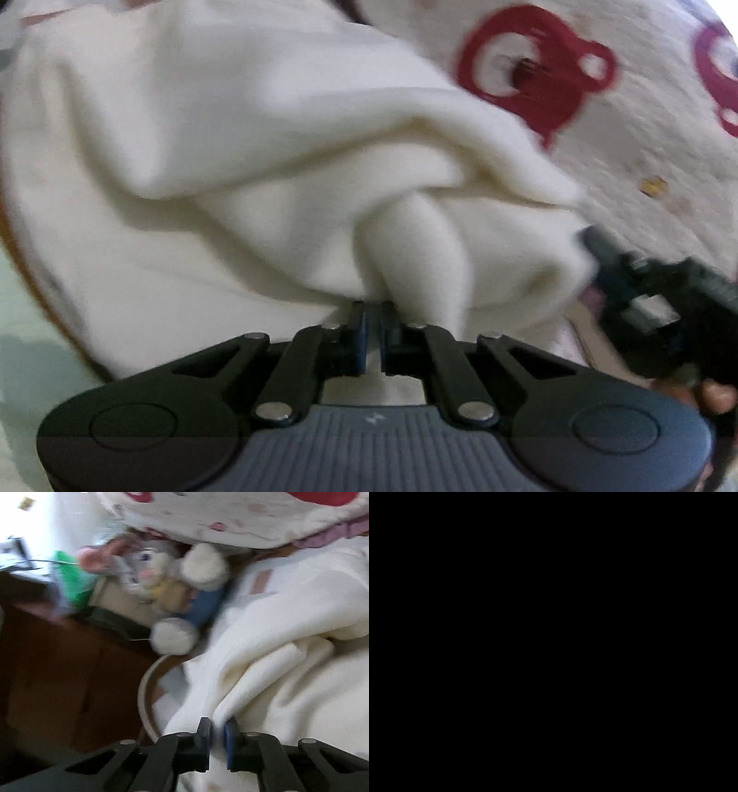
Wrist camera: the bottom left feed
So how far away from us is the plush rabbit toy @ (170, 580) in this picture in millimeters? Answer in JSON. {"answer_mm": 675}
So how far away from us is the brown wooden bedside cabinet @ (57, 676) in this picture in millimeters? Answer in JSON. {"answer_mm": 630}
So how far away from us is the spot at (247, 512) in this picture in millimeters? Answer in JSON. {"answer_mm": 497}
So how far away from us is the spot at (178, 651) in this picture in millimeters? Answer in JSON. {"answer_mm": 695}
So how far away from us is the spot at (353, 618) in this picture in millimeters? Answer in JSON. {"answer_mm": 156}
